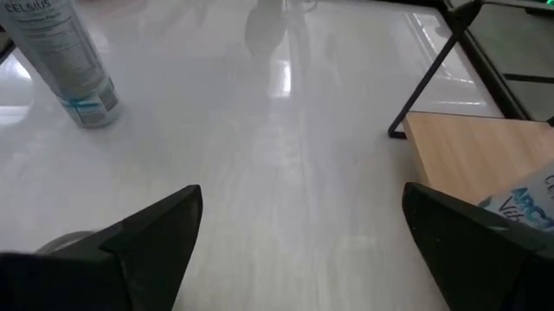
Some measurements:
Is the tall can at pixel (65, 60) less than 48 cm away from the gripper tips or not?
yes
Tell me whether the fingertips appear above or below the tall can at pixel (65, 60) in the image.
below
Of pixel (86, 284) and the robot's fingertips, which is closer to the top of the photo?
the robot's fingertips
